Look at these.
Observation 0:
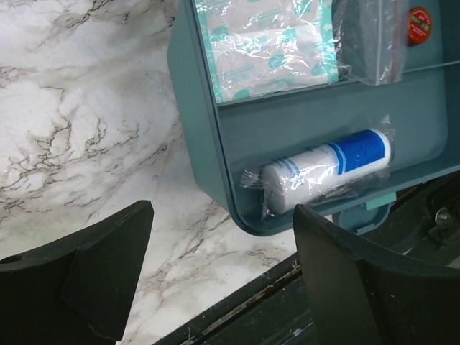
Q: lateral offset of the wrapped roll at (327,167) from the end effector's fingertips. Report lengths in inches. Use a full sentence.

Measured left/right from the fingertips, the wrapped roll at (327,167) sits 2.5 inches right.

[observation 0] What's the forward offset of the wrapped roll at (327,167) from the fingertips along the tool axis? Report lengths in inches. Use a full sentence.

Depth-wise, along the approach, the wrapped roll at (327,167) lies in front of the fingers by 1.2 inches.

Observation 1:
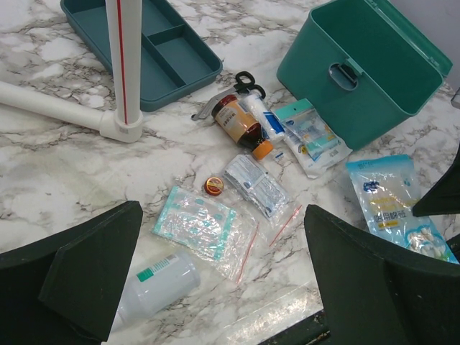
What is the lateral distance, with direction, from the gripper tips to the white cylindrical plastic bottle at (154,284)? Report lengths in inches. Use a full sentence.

Measured sideways from the fingers, the position of the white cylindrical plastic bottle at (154,284) is 2.8 inches left.

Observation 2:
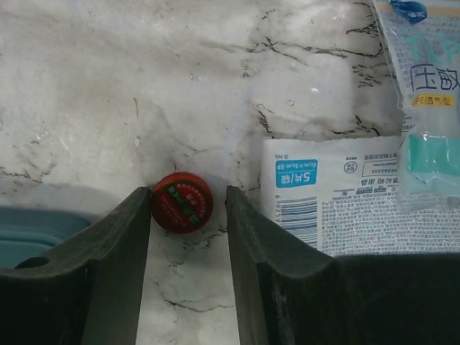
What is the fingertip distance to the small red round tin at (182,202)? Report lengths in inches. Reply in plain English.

Straight-line range from the fingertips to the small red round tin at (182,202): 0.2 inches.

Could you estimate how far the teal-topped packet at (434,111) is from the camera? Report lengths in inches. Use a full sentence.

In camera coordinates, the teal-topped packet at (434,111) has a depth of 4.5 inches.

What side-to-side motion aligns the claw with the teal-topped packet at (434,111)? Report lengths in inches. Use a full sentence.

The arm's lateral step to align the jaws with the teal-topped packet at (434,111) is 3.2 inches right.

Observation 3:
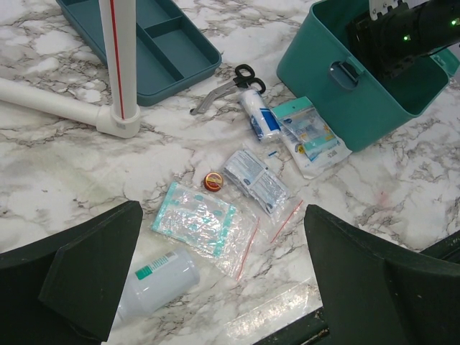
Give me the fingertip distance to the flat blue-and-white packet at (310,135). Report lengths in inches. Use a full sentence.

The straight-line distance between the gripper tips and the flat blue-and-white packet at (310,135) is 12.4 inches.

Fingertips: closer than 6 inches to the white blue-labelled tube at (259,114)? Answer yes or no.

no

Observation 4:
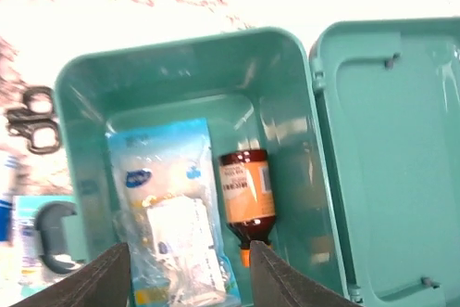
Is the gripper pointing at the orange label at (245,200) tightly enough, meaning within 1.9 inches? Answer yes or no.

no

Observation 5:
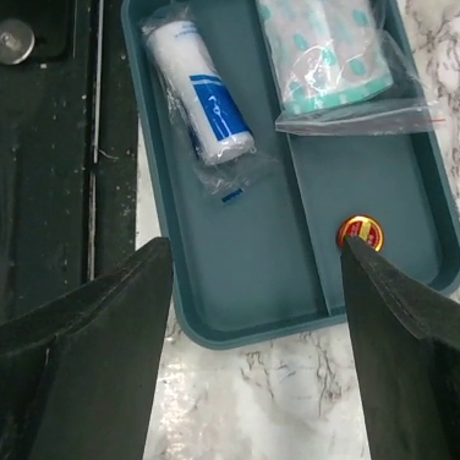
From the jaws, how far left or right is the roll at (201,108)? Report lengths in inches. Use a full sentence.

The lateral shift required before the jaws line up with the roll at (201,108) is 1.3 inches left.

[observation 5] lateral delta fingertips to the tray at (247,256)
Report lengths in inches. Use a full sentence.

Compared with the fingertips, the tray at (247,256) sits off to the side by 0.4 inches left.

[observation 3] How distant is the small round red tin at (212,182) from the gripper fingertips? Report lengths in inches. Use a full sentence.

The small round red tin at (212,182) lies roughly 8.9 inches from the fingertips.

